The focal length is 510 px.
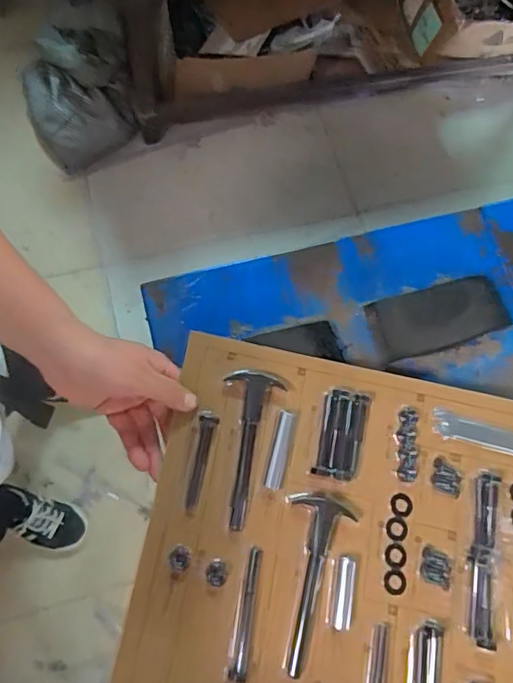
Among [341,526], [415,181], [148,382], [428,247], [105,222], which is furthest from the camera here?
[415,181]

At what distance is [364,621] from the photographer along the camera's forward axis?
0.486 metres

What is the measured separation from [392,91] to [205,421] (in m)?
1.854

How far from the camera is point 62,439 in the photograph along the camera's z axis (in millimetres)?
1413

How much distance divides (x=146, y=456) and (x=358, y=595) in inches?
8.69

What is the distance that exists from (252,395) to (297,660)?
217 millimetres

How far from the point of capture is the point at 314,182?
1732 millimetres

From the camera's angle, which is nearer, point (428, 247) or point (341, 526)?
point (341, 526)

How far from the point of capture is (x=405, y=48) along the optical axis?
1.897m

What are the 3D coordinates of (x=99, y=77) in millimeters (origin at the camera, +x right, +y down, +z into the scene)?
(-511, -865, 1547)

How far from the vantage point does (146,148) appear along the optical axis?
1.611 metres

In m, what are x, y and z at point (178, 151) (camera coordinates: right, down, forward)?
(-0.260, -0.636, 1.628)

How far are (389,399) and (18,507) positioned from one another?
3.657 ft

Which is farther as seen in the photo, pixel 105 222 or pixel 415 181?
pixel 415 181

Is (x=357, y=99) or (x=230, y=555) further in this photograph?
(x=357, y=99)

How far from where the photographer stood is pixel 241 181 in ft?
5.560

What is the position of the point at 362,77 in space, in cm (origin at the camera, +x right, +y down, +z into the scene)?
(40.5, -101.2, 184.1)

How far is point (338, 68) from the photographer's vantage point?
6.048 ft

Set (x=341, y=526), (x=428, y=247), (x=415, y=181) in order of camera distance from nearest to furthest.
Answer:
(x=341, y=526)
(x=428, y=247)
(x=415, y=181)

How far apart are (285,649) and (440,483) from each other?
19.7 cm

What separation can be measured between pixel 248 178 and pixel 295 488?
4.588 feet

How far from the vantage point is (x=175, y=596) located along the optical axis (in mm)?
471

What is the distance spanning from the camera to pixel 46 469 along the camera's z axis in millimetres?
1402
